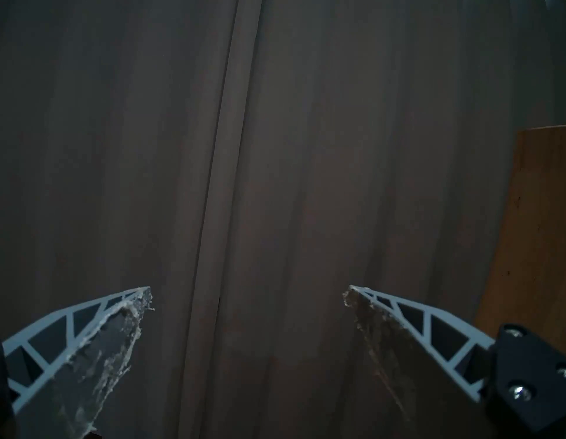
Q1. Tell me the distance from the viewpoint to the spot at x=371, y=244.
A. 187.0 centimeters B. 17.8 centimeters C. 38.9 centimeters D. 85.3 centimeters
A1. D

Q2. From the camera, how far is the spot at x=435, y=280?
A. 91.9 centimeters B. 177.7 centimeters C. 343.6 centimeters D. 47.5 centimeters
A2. A

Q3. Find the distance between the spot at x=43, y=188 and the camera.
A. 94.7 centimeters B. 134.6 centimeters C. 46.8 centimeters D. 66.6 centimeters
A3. D

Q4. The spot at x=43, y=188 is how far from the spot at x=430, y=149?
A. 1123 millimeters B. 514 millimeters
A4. A

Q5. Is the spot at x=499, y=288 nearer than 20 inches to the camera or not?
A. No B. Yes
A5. B

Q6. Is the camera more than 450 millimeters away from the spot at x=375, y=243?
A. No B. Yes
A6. B

